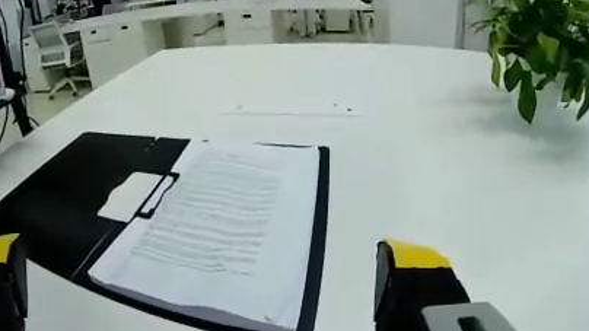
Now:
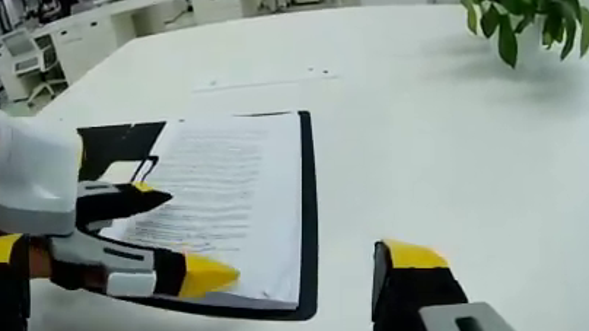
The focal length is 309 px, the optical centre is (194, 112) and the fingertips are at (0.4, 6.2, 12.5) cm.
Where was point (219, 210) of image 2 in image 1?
[233, 234]
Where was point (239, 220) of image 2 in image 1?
[251, 246]
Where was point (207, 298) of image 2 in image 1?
[213, 315]
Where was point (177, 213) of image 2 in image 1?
[192, 232]
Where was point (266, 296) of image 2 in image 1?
[268, 320]
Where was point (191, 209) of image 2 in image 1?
[206, 229]
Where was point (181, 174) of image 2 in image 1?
[200, 194]
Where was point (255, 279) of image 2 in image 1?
[260, 303]
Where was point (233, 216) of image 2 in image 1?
[246, 242]
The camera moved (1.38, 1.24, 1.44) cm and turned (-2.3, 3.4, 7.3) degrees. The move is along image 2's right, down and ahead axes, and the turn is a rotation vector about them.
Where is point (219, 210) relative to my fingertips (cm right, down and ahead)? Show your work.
Match in image 1: (233, 234)
Lens distortion: small
Without the rotation = (233, 234) rotated by (2.3, -3.4, -7.3) degrees = (228, 214)
Parallax in x = 228 - 219 = 9 px, too small to triangulate
Depth ≈ 30.8 cm
Right of the camera ≈ 2.6 cm
Down from the camera ≈ 10.2 cm
Offset = (right, down, depth) - fingertips = (2.6, 10.2, 30.8) - (0.4, 6.2, 12.5) = (2.2, 4.0, 18.3) cm
Is that point where the fingertips would close? no
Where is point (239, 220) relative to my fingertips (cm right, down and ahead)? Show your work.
Match in image 1: (251, 246)
Lens distortion: too large to triangulate
Depth ≈ 28.7 cm
Right of the camera ≈ 4.5 cm
Down from the camera ≈ 10.6 cm
Offset = (right, down, depth) - fingertips = (4.5, 10.6, 28.7) - (0.4, 6.2, 12.5) = (4.1, 4.4, 16.2) cm
Is that point where the fingertips would close? no
